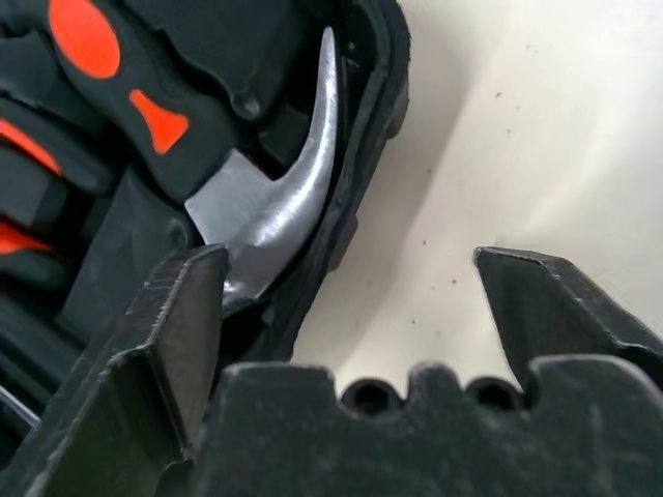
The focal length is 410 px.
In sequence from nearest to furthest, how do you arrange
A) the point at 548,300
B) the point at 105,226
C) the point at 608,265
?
1. the point at 548,300
2. the point at 608,265
3. the point at 105,226

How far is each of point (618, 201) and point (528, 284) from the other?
0.043 metres

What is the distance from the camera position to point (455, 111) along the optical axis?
11.4 cm

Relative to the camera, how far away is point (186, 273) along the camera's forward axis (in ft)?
0.248

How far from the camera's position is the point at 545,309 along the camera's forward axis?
7.6 centimetres

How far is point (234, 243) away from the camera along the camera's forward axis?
0.113 meters

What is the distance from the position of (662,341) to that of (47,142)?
0.161 m

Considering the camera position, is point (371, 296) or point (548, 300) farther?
point (371, 296)

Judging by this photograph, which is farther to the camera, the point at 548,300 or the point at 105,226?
the point at 105,226

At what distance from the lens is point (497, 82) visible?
0.112 m

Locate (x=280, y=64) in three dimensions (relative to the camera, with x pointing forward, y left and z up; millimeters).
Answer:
(110, 13, 50)

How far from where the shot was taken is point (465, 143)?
0.113 meters

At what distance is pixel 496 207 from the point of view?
0.110 m

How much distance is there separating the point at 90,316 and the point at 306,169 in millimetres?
84

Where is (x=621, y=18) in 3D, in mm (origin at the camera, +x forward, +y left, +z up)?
(105, -76, 60)

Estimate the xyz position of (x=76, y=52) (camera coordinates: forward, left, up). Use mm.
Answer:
(123, 76, 60)

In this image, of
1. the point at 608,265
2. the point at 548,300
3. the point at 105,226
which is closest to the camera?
the point at 548,300

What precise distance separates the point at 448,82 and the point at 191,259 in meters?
0.085

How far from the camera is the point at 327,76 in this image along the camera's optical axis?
0.346ft

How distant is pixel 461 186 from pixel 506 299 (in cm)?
3.6

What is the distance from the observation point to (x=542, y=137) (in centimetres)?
10.8

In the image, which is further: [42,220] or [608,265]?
[42,220]

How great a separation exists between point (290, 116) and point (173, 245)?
0.050 meters
